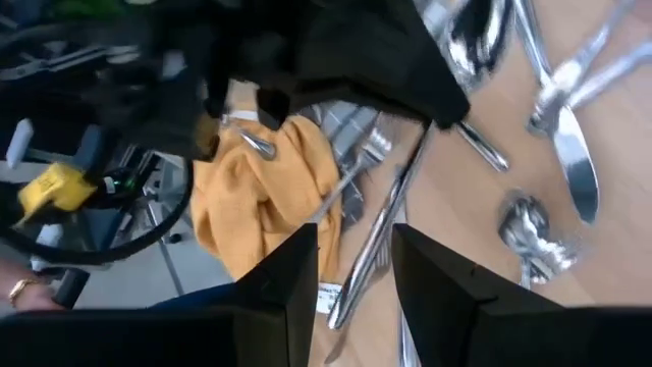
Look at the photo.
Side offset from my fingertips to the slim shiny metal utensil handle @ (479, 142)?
About 12.7 centimetres right.
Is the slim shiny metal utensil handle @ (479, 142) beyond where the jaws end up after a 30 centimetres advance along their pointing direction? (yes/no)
no
